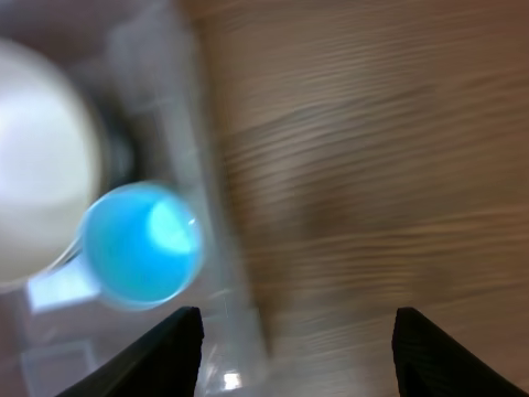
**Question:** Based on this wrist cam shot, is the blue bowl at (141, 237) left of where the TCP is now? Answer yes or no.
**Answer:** yes

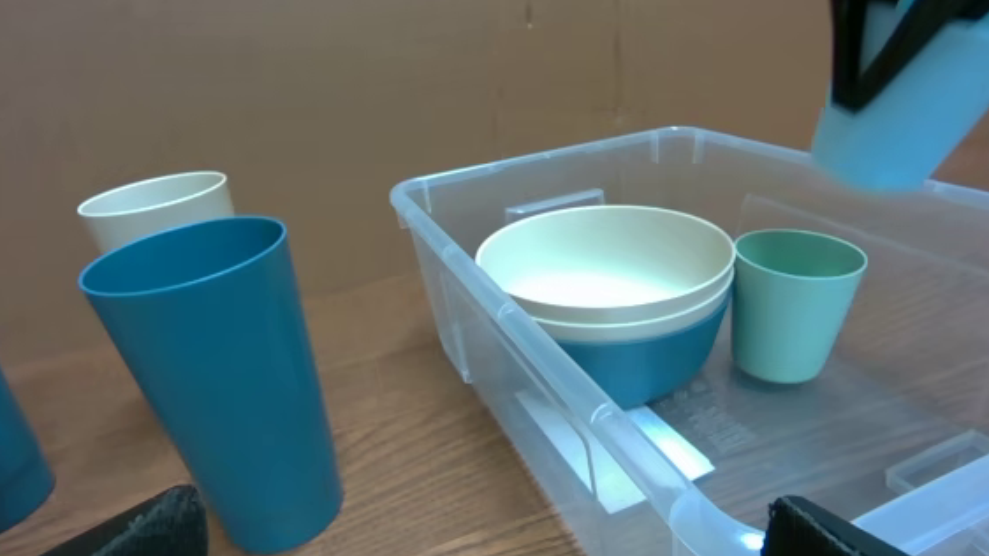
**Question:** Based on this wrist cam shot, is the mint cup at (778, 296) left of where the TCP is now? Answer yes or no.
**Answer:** no

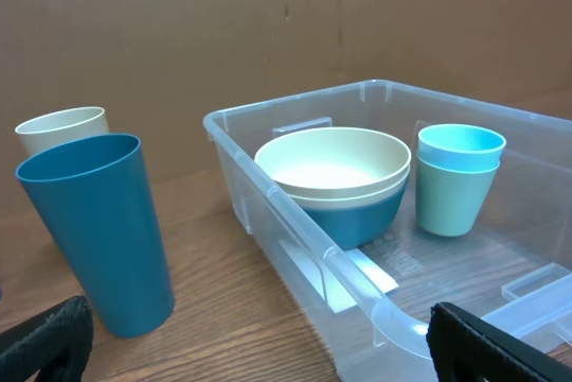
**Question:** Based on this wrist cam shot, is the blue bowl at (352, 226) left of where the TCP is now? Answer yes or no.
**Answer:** no

